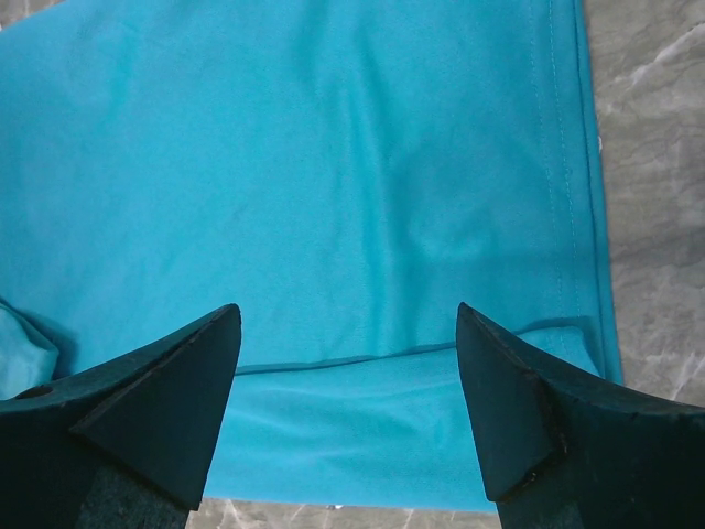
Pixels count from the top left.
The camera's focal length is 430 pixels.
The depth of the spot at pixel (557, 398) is 7.2 cm.
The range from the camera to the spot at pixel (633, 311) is 20.6 cm.
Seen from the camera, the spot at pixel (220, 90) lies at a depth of 24.1 cm.
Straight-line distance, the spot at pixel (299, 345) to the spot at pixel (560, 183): 17.0 cm.
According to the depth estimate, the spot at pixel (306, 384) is 26.9 cm from the camera.
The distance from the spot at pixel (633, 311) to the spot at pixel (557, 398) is 16.6 cm.
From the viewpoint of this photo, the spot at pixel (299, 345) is 26.5 cm away.
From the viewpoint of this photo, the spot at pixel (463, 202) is 21.7 cm away.
